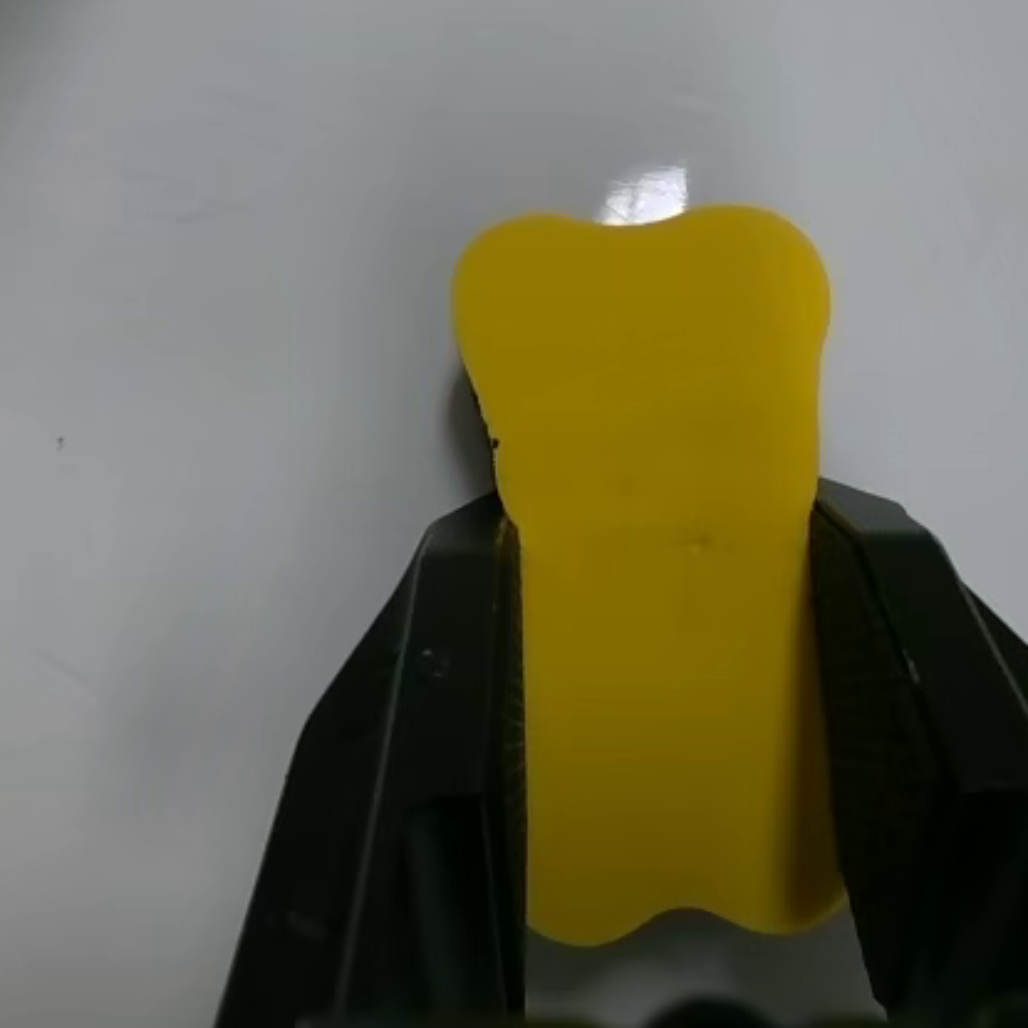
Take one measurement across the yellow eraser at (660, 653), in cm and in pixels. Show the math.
True span: about 6.2 cm
Endpoints: (637, 222), (675, 908)
Span in the image = sqrt((675 - 637)^2 + (908 - 222)^2) = 687 px
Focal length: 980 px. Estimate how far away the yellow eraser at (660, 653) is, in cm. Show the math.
Depth = focal length * true span / span in the image = 980 * 6.2 / 687 = 8.8 cm
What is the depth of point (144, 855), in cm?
9.7
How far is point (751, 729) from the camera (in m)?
0.085
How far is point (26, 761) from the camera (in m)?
0.098
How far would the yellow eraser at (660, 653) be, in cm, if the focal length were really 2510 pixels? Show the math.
Depth = focal length * true span / span in the image = 2510 * 6.2 / 687 = 22.7 cm
